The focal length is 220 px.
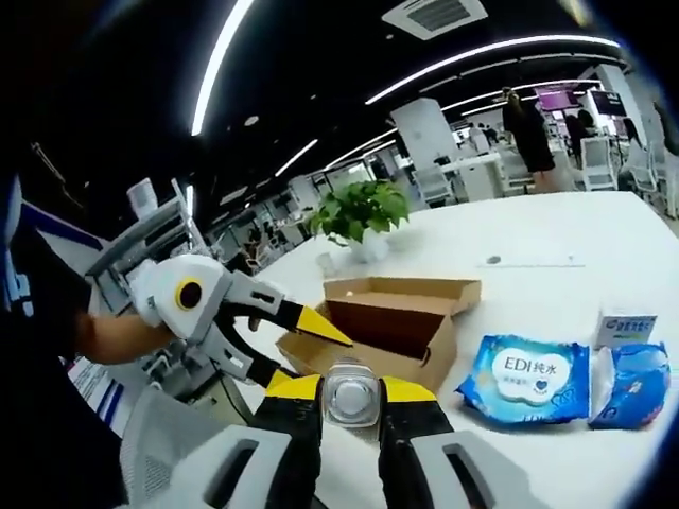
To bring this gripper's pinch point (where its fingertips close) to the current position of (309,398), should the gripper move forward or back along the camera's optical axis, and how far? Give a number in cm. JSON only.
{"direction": "back", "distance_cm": 4.9}

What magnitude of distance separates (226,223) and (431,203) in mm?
5421

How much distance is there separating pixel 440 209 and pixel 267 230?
5765mm

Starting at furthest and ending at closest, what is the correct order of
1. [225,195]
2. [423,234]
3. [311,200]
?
1. [311,200]
2. [225,195]
3. [423,234]

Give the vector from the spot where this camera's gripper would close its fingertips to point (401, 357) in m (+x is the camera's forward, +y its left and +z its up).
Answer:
(0.238, -0.079, -0.094)

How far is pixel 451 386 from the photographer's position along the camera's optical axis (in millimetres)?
270

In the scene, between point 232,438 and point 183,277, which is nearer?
point 232,438

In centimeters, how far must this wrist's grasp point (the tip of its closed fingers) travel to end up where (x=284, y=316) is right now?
8.9

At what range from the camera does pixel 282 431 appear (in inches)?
2.21

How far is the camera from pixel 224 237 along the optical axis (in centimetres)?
573.1

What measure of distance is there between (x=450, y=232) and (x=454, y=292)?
1.375ft

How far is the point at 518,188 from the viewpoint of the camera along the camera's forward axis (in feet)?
7.34

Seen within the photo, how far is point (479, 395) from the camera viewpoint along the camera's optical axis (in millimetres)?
210

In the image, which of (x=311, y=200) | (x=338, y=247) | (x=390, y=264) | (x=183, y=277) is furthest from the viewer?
(x=311, y=200)

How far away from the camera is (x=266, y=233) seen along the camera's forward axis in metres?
6.00

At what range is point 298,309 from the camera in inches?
7.30

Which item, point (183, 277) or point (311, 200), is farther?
point (311, 200)

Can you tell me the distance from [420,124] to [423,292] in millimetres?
5769

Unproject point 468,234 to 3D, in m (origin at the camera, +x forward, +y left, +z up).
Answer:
(0.677, -0.400, 0.127)

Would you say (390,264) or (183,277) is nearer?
(183,277)

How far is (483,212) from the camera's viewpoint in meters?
0.79

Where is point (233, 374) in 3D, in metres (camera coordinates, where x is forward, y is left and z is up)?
(0.167, 0.104, -0.092)

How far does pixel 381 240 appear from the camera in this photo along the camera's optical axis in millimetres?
831

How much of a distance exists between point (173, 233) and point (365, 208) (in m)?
3.36

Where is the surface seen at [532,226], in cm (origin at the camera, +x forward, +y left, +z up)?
(51.8, -56.5, 14.3)

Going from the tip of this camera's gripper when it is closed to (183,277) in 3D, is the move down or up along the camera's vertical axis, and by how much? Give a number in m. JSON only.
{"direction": "up", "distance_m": 0.051}

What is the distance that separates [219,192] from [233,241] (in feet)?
5.08
